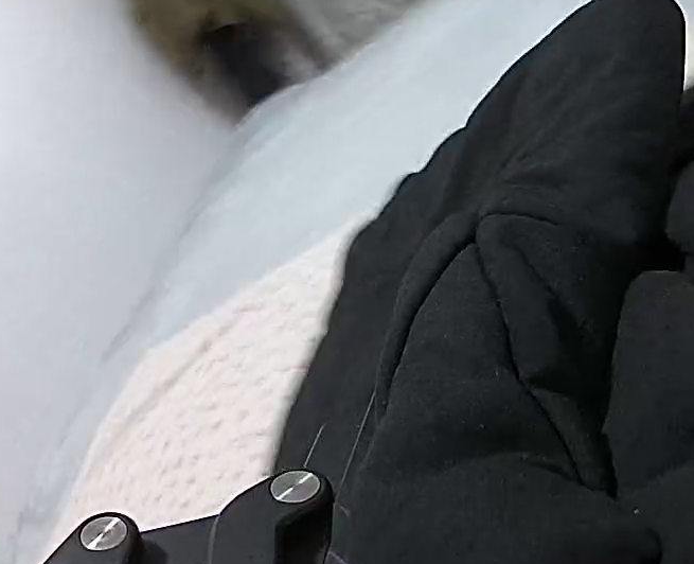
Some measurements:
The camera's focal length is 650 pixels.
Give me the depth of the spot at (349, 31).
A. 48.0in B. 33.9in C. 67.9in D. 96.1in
D. 96.1in

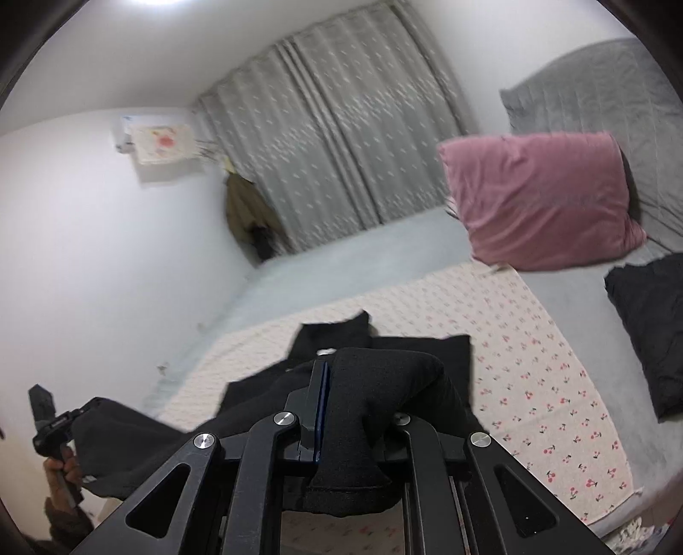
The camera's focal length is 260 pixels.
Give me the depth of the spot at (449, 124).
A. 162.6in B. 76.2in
B. 76.2in

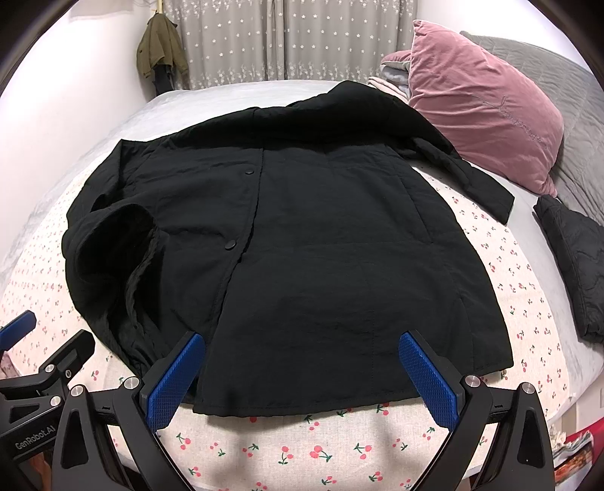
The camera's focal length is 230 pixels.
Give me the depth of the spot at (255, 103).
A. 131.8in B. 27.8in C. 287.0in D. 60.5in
B. 27.8in

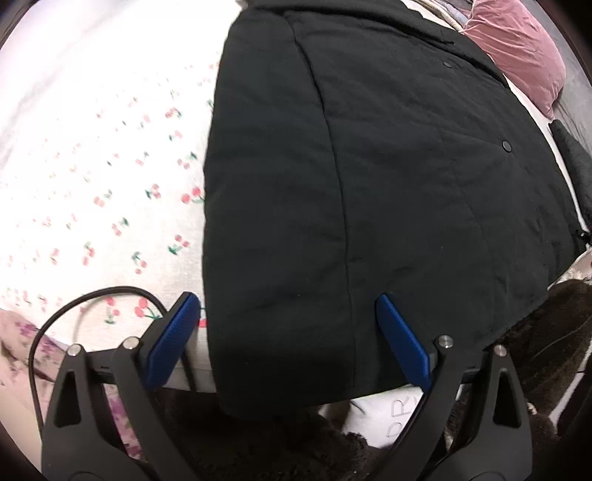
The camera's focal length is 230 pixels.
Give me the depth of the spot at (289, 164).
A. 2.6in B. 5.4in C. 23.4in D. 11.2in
B. 5.4in

